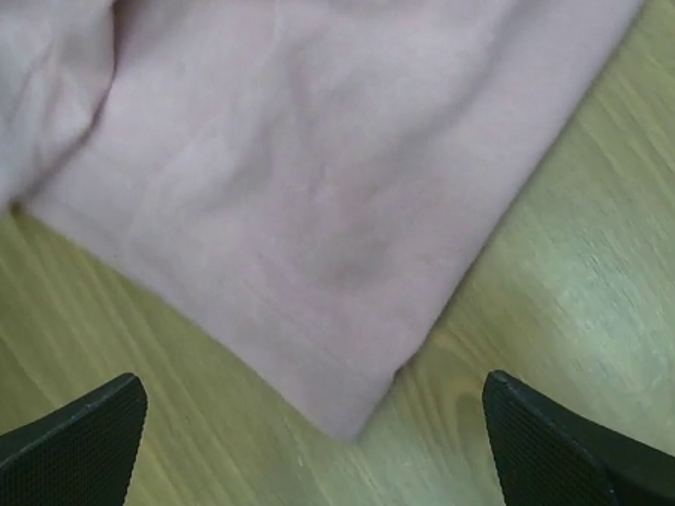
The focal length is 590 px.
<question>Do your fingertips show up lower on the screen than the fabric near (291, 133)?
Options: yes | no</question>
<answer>yes</answer>
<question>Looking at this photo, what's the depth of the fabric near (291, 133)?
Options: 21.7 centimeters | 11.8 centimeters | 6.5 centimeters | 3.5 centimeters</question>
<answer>21.7 centimeters</answer>
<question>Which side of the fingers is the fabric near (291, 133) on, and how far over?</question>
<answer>0.9 centimeters left.</answer>
